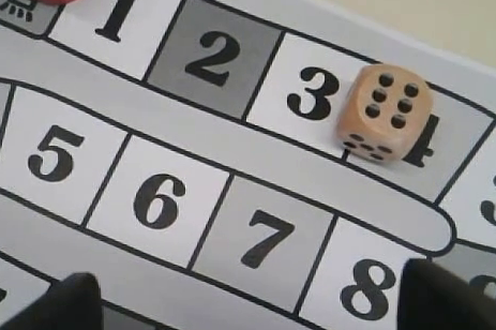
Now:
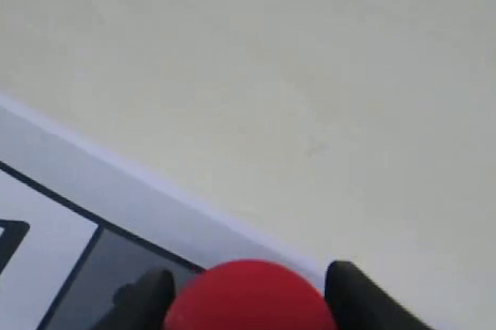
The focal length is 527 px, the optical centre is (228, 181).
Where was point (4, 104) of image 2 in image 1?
out of view
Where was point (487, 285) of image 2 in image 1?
[457, 13]
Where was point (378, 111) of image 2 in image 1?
out of view
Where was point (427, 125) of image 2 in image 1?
out of view
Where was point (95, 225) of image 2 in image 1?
out of view
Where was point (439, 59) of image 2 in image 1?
out of view
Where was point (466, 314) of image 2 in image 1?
[443, 31]
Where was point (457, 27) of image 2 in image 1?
out of view
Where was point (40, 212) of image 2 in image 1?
out of view
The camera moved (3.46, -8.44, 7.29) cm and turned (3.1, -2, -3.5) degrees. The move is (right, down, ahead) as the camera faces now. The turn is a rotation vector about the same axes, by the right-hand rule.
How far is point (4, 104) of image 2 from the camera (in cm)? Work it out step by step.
Match in image 1: out of view, so can't triangulate
Estimated depth: about 17.7 cm
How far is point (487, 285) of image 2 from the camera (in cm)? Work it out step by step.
Match in image 1: (457, 13)
Lens distortion: small
Corrected for the turn = (457, 13) rotated by (-3.1, 2, 3.5) degrees = (485, 56)
Disparity in y = 56 - 285 = -229 px
Pixels from centre = 56 - 181 = -125 px
Depth = (focal length * move down - pixels from centre * move ahead) / disparity = (527 * (-8.44) - (-125) * 7.29) / (-229) = (-4447.88 - (-911.25)) / (-229) = -3536.63 / (-229) = 15.4 cm
